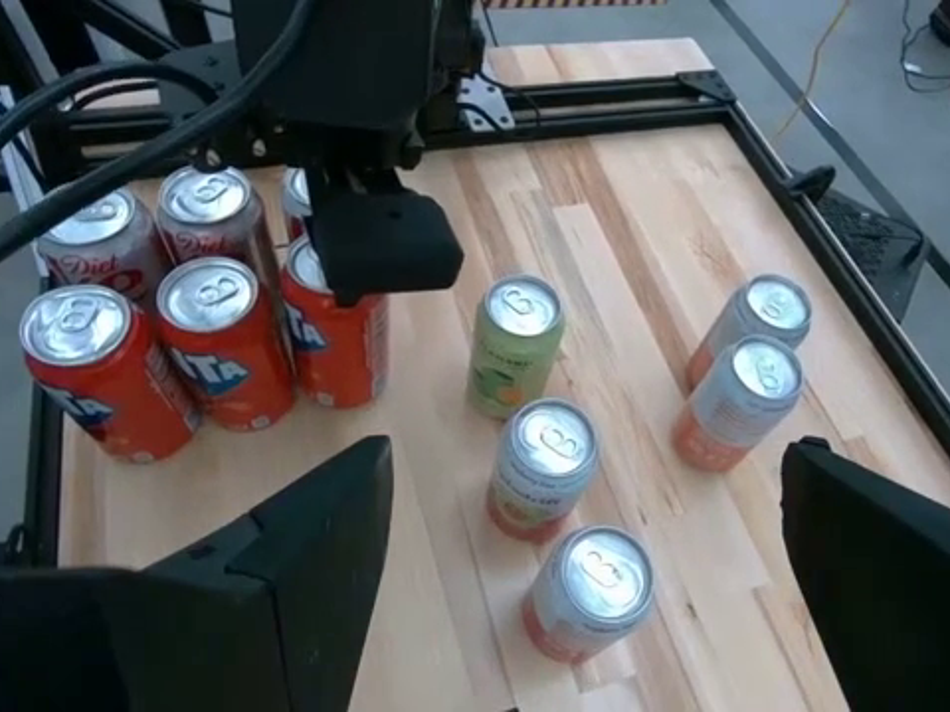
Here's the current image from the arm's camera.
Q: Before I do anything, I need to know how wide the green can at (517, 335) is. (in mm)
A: 63
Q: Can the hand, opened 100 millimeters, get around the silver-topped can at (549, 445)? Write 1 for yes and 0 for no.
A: 1
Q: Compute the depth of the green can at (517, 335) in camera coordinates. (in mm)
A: 449
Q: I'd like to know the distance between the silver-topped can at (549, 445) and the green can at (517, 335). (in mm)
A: 87
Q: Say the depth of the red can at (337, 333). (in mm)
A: 399
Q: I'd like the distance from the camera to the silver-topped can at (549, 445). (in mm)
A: 406
